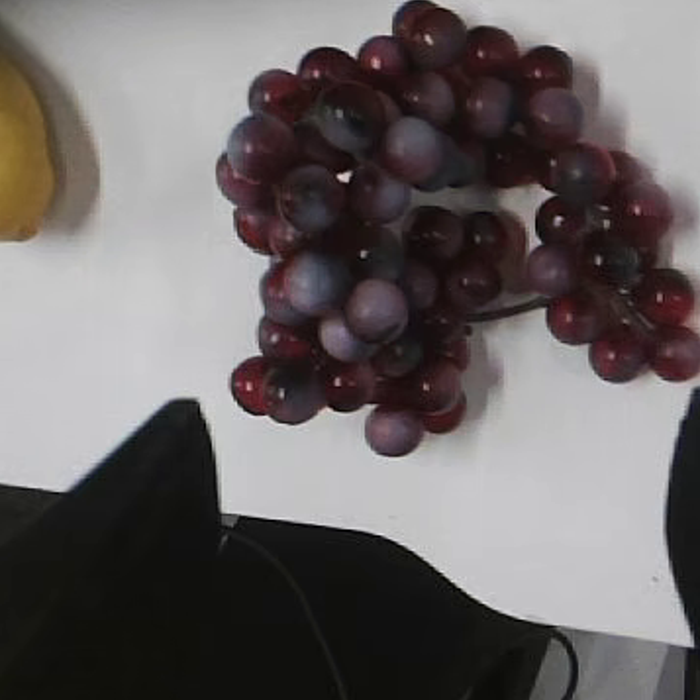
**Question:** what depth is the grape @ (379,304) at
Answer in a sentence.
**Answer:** The camera is 0.264 m from the grape @ (379,304).

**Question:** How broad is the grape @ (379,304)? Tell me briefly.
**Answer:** 0.017 m wide.

